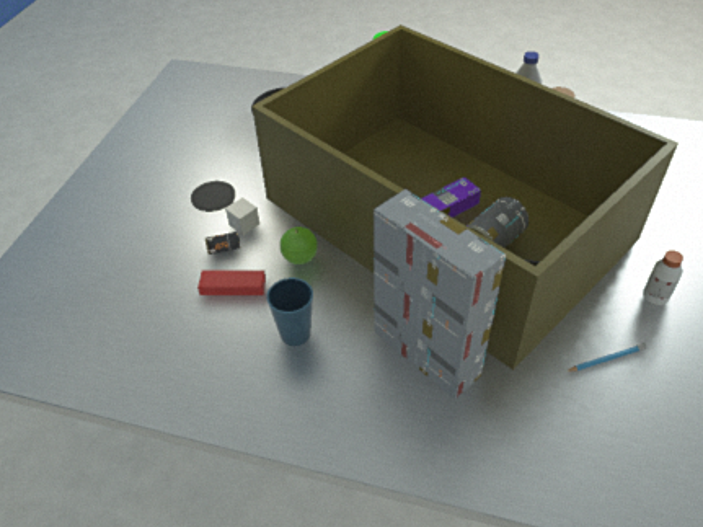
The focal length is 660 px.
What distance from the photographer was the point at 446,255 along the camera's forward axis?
84.2 centimetres

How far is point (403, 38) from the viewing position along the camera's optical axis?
137.0 centimetres

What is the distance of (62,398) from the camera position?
103.2 centimetres

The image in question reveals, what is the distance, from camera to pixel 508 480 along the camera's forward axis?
92.6cm

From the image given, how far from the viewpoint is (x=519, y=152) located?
4.315 ft

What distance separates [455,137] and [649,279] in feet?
1.659

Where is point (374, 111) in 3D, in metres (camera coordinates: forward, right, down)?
(1.440, 0.050, -0.330)

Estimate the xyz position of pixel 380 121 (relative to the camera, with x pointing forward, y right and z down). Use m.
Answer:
(1.476, 0.066, -0.316)

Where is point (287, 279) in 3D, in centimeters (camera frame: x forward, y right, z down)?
(105.9, -10.2, 2.6)

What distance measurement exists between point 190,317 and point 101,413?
8.42 inches

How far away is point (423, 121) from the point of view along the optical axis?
146.6 centimetres

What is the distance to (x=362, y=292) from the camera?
3.826 ft

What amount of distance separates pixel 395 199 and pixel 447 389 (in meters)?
0.308

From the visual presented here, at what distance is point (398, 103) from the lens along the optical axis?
1.491 m

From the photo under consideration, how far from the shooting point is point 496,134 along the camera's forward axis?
133.2cm

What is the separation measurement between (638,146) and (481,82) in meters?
0.322

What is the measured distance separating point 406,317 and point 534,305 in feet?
0.603

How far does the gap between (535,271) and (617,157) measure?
0.394 metres
